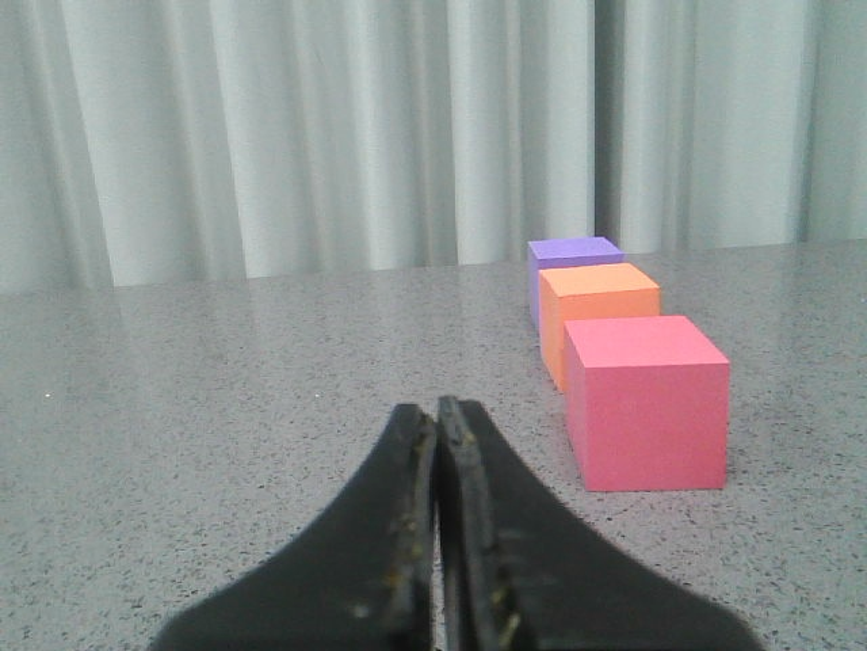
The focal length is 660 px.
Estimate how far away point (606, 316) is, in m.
0.380
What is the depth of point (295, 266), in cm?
73.0
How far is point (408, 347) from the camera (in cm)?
48.1
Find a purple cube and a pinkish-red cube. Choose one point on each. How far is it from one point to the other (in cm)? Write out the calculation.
Purple cube: pixel (576, 251), depth ≈ 48.1 cm
Pinkish-red cube: pixel (648, 379), depth ≈ 27.9 cm
Offset across the image ≈ 6.8 cm
Depth offset = 48.1 - 27.9 = 20.2 cm
Distance = √(offset across the image² + depth offset²) = √(6.8² + 20.2²) = 21.3 cm
